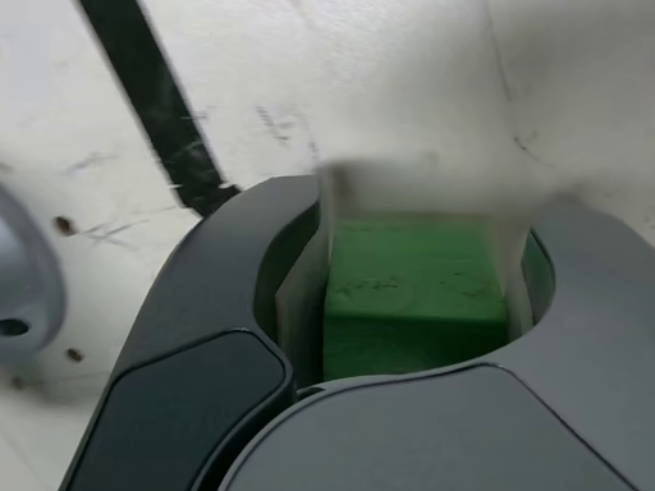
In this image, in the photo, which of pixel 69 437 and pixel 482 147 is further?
pixel 69 437

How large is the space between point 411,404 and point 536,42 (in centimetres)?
10.6

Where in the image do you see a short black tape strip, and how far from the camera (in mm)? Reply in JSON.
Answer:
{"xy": [142, 78], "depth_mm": 151}

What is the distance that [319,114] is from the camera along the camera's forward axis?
0.147 meters

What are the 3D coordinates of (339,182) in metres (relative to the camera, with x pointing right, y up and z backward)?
(0.004, 0.020, -0.156)

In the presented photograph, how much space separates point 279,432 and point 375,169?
105 millimetres

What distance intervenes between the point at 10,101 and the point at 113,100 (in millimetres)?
39

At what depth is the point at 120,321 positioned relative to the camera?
0.679 feet

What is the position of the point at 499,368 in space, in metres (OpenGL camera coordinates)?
(0.022, -0.016, -0.064)

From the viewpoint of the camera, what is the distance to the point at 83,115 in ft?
0.529

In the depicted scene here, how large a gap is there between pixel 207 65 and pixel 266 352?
10.4cm

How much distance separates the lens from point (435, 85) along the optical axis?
0.449ft

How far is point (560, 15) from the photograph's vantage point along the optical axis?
0.123m

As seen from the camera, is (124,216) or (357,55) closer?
(357,55)

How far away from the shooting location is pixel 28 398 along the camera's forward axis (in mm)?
248

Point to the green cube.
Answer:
(413, 294)

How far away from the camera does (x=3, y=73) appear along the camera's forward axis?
0.521 feet

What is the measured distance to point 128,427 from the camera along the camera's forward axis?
0.064 m

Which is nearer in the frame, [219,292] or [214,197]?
[219,292]
